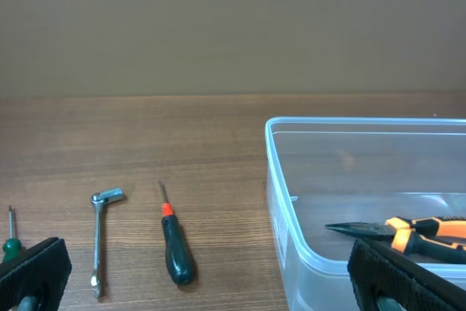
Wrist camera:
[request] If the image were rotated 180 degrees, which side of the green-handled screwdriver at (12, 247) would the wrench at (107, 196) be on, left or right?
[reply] left
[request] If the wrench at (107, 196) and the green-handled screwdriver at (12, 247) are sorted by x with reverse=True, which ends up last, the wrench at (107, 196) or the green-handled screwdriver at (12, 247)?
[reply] the green-handled screwdriver
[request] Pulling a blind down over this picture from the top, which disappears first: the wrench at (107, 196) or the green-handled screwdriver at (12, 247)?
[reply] the wrench
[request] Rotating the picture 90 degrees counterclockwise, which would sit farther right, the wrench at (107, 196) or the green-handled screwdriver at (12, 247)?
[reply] the green-handled screwdriver
